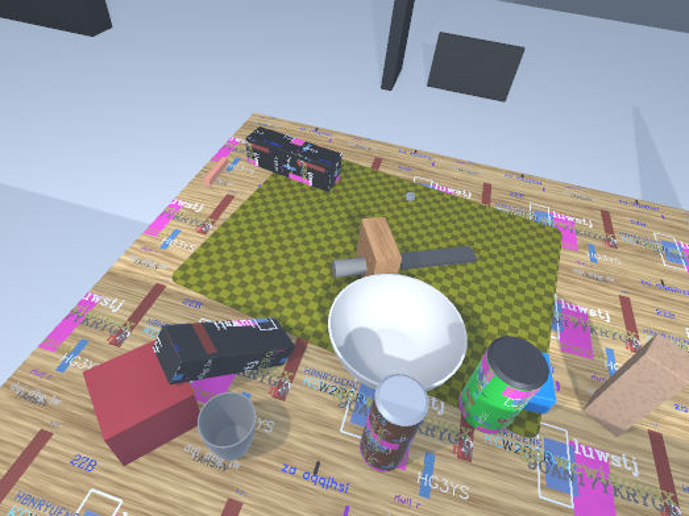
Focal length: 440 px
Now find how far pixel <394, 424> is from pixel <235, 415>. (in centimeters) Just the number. 20.3
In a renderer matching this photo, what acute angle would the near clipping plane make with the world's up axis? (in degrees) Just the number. 46
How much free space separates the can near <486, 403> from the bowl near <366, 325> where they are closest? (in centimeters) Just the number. 1.6
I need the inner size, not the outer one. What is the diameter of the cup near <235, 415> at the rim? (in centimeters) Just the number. 5.7
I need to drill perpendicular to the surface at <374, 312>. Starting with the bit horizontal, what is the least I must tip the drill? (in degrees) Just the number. 52
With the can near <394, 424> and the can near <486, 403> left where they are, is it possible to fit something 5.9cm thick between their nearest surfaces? Yes
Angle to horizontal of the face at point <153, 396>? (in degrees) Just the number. 0
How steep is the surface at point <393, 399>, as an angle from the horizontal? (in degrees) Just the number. 0
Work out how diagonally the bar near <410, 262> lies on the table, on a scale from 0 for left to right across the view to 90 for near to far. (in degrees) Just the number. 13
